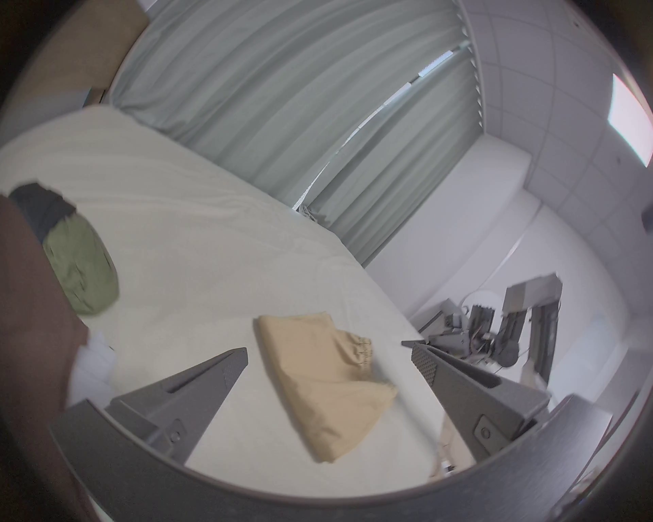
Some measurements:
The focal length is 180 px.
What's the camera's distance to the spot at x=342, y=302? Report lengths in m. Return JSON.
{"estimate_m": 0.60}

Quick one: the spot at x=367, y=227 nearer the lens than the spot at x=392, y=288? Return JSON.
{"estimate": true}

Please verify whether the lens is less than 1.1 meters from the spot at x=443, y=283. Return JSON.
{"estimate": false}

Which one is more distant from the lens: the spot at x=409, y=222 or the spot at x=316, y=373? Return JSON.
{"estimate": "spot at x=409, y=222"}

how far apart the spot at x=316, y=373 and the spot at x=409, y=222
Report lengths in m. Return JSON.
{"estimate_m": 2.23}

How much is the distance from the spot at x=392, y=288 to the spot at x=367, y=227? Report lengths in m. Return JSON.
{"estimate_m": 0.85}

